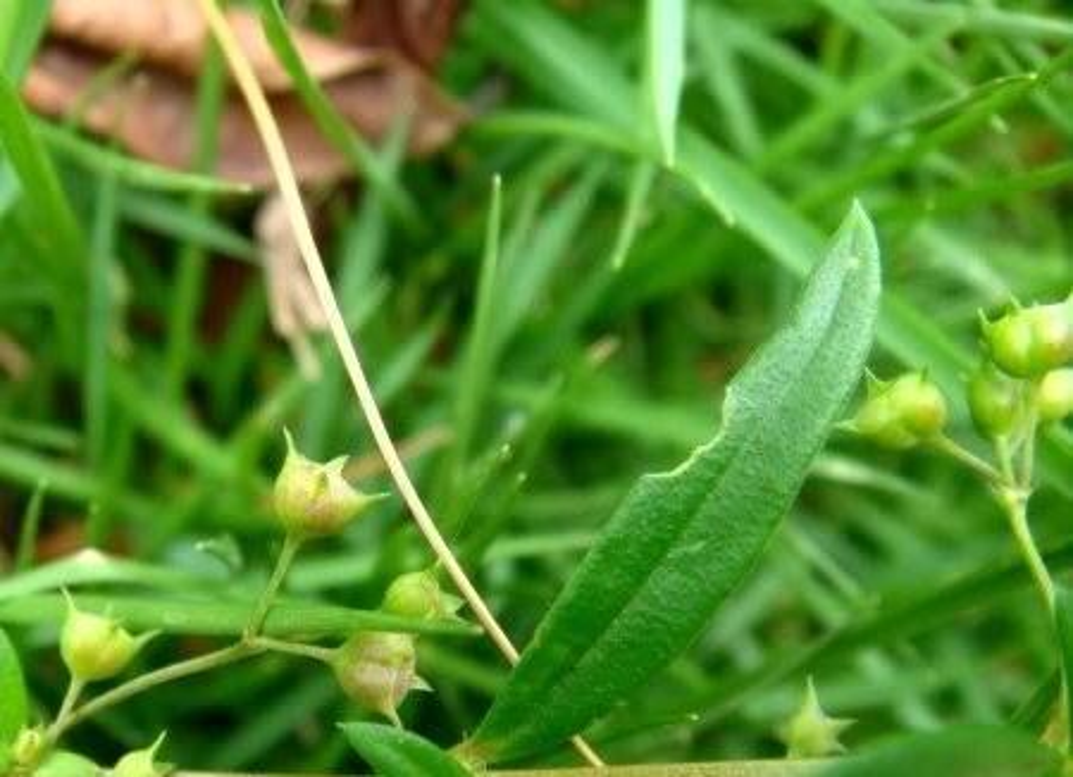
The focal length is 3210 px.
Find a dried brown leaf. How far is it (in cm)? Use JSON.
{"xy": [244, 160], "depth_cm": 12.4}
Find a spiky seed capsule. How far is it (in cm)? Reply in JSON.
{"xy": [315, 494], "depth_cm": 8.9}
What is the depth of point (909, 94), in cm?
13.5
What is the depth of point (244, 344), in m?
0.126
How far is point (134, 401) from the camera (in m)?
0.120
